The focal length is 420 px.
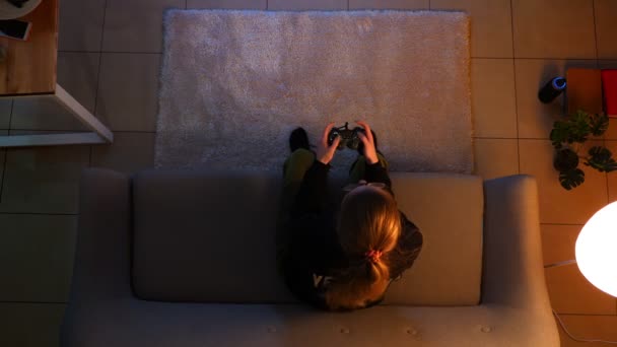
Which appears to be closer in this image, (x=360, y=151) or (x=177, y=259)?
(x=177, y=259)

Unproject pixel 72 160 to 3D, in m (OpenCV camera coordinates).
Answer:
(-1.24, -0.07, 2.20)

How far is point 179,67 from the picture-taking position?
223cm

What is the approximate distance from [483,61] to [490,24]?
219 mm

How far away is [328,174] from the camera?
1722 mm

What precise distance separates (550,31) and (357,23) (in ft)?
3.52

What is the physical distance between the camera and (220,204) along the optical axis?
1664mm

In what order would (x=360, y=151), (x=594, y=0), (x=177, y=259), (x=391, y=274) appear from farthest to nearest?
(x=594, y=0) → (x=360, y=151) → (x=177, y=259) → (x=391, y=274)

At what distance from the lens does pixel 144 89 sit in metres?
2.25

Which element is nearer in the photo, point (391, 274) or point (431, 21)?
point (391, 274)

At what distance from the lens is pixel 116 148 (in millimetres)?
2207

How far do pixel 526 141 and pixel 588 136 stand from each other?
0.31 metres

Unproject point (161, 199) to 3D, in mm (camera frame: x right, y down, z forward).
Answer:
(-581, 102, 1656)

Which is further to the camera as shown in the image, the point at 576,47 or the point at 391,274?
the point at 576,47

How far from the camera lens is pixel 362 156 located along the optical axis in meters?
1.79

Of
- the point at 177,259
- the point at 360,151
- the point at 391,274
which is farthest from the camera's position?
the point at 360,151

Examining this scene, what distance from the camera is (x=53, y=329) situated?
207 cm

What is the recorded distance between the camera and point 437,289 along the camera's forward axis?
163 cm

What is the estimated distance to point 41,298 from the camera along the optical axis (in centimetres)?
209

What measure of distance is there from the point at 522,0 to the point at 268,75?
1485 millimetres

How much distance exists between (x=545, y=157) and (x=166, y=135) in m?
1.99

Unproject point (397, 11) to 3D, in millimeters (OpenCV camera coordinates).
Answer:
(482, -879, 2271)

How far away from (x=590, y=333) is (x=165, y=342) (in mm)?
2028
